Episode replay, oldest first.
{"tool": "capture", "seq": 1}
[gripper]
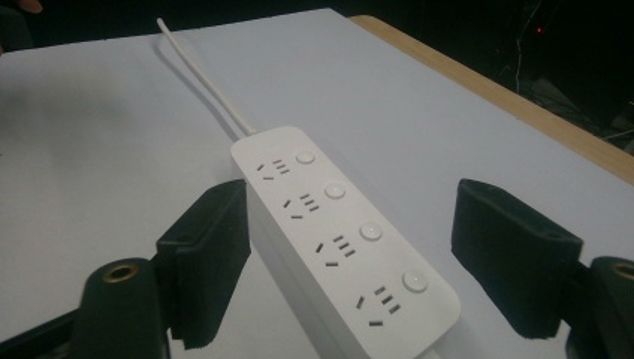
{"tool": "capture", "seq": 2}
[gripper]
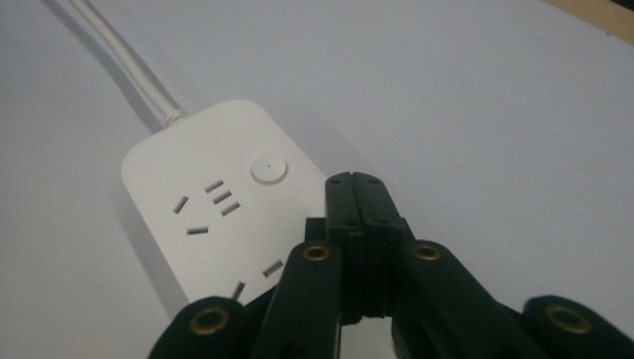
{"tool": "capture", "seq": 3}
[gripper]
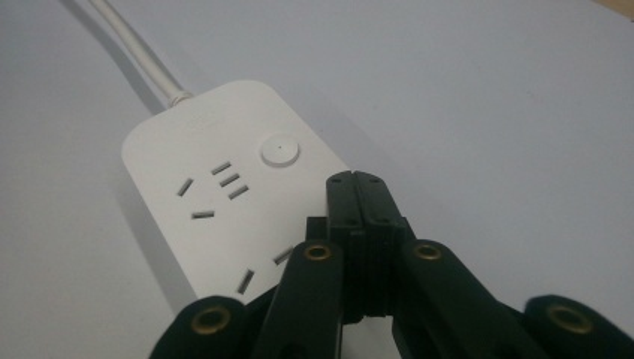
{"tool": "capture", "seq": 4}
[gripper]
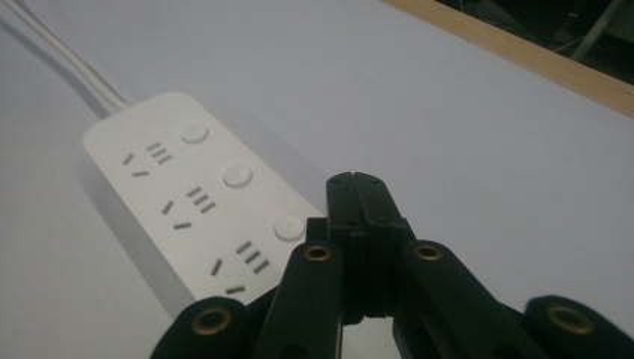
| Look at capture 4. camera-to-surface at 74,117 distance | 23.5 cm |
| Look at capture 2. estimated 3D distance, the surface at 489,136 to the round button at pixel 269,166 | 13.7 cm |
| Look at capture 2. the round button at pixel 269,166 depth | 13.5 cm |
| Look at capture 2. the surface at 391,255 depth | 7.3 cm |
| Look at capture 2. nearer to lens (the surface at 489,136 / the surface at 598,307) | The surface at 598,307 |
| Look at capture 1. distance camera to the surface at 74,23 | 46.6 cm |
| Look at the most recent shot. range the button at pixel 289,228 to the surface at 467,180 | 13.7 cm |
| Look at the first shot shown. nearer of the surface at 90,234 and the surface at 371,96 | The surface at 90,234 |
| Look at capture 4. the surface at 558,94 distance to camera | 28.3 cm |
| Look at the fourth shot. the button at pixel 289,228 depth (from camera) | 15.4 cm |
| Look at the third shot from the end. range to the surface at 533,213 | 16.7 cm |
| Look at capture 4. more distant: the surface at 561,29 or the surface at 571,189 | The surface at 561,29 |
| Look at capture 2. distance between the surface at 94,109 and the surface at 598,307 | 27.8 cm |
